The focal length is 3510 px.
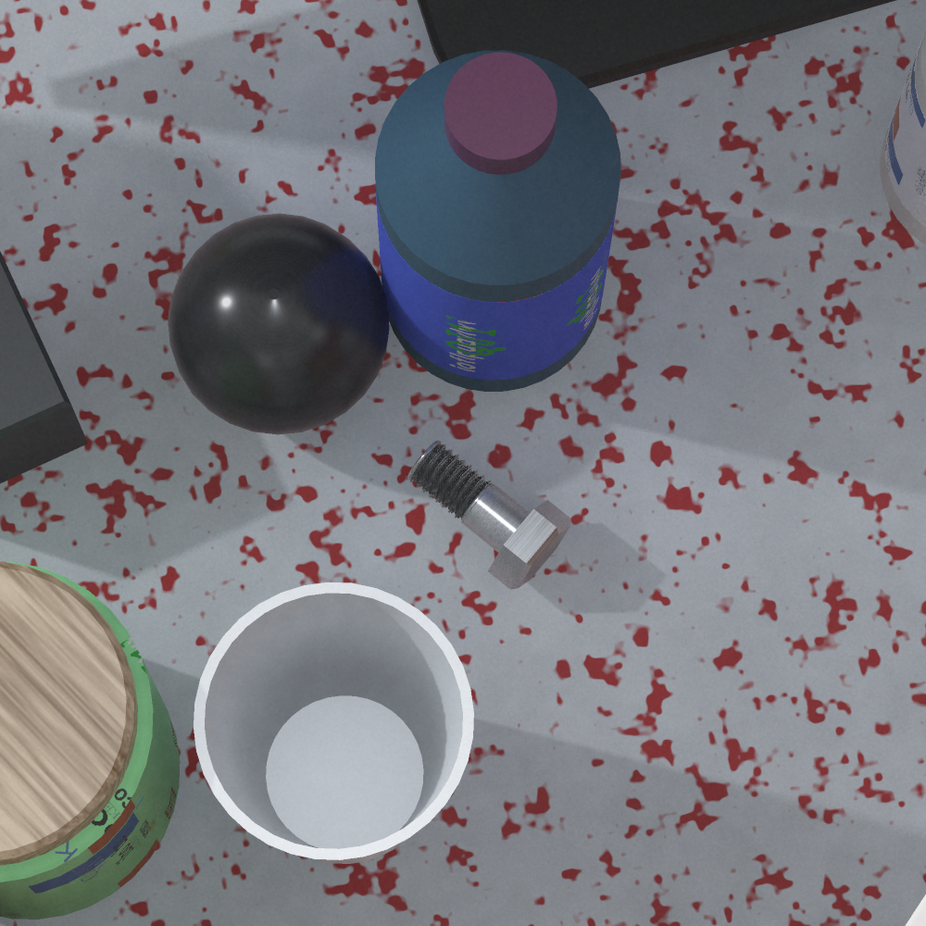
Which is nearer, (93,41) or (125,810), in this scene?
(125,810)

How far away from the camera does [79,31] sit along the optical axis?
43.99 inches

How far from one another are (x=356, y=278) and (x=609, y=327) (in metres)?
0.095

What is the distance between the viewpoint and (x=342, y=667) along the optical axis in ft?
3.397

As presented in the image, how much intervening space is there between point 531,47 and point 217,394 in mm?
159

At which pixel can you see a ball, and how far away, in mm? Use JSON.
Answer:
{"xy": [279, 324], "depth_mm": 1027}

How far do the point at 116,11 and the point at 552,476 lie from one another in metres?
0.205

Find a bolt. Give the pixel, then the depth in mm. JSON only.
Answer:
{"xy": [492, 515], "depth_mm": 1061}

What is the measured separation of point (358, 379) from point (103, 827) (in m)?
0.168

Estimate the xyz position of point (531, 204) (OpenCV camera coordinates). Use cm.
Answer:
(1.9, -7.0, 95.6)

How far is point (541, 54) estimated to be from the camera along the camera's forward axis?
110.6cm

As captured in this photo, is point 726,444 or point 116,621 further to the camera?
point 726,444

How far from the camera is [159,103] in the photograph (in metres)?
1.112

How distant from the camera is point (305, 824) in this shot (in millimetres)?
1056

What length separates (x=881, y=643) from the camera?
1073 mm

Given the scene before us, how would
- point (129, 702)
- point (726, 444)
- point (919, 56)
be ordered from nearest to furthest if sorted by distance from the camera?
1. point (129, 702)
2. point (919, 56)
3. point (726, 444)

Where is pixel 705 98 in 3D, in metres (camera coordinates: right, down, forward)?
(0.077, -0.115, 1.113)

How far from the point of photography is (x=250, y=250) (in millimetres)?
1036

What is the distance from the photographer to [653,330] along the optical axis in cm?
109.6
